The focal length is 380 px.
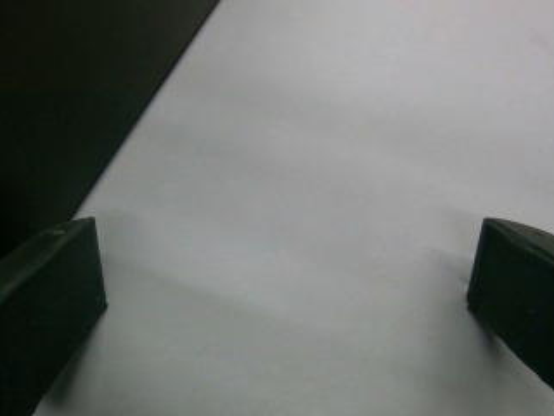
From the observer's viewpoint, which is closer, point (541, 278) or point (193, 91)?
point (541, 278)

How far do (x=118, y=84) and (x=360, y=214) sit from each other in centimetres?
9.5

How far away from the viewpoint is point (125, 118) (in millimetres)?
135

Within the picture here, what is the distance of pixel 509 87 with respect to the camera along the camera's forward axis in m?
0.157

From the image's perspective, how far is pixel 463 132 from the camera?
14.8 centimetres

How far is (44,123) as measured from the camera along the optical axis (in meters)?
0.102

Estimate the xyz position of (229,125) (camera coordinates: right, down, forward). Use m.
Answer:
(-0.019, -0.032, 0.146)

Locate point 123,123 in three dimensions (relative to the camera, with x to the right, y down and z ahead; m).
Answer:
(-0.057, -0.031, 0.135)

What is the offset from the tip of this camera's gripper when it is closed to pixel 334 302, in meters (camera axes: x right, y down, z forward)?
(0.016, 0.023, 0.008)

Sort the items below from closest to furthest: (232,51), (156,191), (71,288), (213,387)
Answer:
1. (71,288)
2. (213,387)
3. (156,191)
4. (232,51)

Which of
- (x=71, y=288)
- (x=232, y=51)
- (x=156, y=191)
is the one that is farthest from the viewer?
(x=232, y=51)

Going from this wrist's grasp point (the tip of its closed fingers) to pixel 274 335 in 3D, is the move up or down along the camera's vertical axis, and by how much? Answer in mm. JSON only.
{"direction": "down", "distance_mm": 33}

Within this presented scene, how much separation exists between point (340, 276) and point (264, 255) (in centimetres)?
2.6

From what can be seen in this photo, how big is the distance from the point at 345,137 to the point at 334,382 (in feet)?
0.279

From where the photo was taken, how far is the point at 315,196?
135mm

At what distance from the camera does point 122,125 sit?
0.134 m

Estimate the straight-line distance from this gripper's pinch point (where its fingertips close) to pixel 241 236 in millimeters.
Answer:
21

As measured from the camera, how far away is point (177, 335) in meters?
0.114

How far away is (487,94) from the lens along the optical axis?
0.509 feet

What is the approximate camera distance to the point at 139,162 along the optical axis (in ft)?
0.453

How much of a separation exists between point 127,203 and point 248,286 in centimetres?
5.3

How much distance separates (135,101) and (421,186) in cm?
10.9

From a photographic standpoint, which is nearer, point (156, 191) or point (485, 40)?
point (156, 191)

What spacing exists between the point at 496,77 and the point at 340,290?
11.2 cm

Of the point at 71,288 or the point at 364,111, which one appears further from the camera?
the point at 364,111

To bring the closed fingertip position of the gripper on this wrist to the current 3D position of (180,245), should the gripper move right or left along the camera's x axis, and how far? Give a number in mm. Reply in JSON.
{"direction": "left", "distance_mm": 34}

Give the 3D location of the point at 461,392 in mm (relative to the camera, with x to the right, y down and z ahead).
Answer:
(53, 53, 112)
